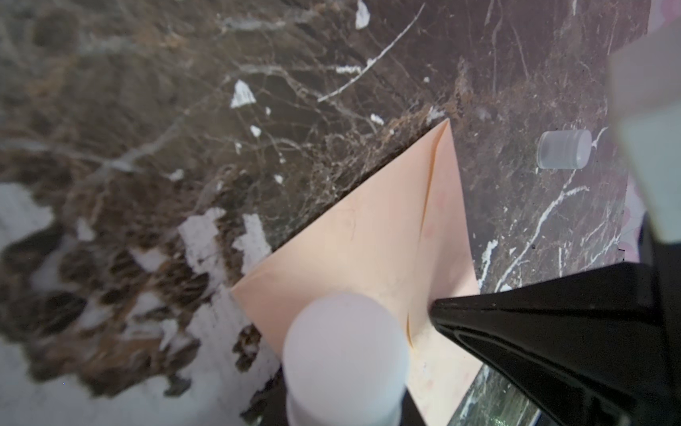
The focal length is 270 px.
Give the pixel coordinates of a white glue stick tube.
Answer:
(344, 362)

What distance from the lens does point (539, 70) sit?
18.2 cm

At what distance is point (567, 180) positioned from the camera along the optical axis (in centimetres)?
24.7

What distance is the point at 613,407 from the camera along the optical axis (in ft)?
0.293

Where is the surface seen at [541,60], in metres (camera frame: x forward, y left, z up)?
(0.182, -0.136, 0.097)

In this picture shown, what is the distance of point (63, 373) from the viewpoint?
0.196 feet

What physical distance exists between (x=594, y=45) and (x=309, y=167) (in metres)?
0.309

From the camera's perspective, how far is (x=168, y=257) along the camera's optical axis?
0.069m

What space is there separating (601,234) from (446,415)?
0.364m

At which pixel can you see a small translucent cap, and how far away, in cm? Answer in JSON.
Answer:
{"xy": [564, 148], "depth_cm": 18.7}

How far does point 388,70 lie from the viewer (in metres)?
0.104

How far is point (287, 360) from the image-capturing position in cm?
4.8

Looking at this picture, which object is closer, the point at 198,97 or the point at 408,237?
the point at 198,97

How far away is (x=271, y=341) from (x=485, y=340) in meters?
0.093

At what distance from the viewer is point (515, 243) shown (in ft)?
0.647

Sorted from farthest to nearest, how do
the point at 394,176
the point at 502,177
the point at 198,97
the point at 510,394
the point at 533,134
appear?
the point at 510,394
the point at 533,134
the point at 502,177
the point at 394,176
the point at 198,97

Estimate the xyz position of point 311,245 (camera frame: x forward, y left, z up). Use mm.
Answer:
(93, 10, -11)

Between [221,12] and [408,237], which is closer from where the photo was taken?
[221,12]

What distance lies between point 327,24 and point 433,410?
188 millimetres
